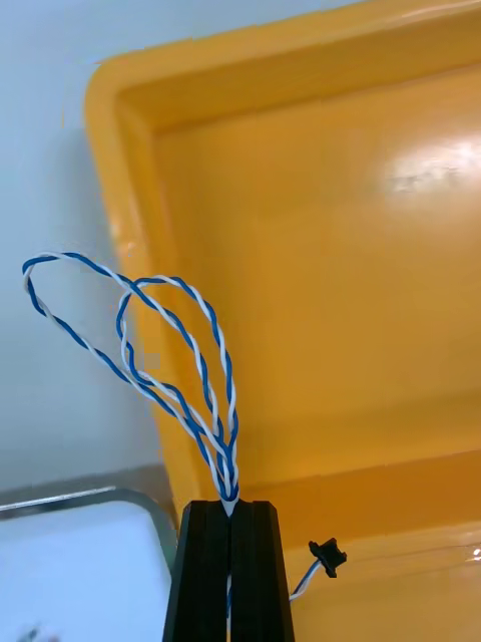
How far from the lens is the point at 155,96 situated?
0.21 m

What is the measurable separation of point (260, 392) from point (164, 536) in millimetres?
135

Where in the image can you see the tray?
(90, 502)

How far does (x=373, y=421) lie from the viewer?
295 mm

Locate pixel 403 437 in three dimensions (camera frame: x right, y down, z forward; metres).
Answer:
(0.129, 0.088, 0.297)

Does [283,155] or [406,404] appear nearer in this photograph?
[283,155]

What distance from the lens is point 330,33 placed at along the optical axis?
191mm

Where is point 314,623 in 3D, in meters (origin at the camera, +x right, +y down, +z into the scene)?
(0.068, 0.252, 0.325)

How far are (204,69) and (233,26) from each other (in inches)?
3.43

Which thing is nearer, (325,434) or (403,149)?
(403,149)

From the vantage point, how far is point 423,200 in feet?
0.88

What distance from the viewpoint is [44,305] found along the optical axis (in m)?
0.29

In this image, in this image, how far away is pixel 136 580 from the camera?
321 millimetres

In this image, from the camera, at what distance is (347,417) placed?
0.968ft

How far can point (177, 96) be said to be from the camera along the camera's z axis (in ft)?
0.72

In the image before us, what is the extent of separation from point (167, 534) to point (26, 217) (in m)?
0.26

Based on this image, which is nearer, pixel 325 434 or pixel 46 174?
pixel 46 174

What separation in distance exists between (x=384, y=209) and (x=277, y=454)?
0.638 ft
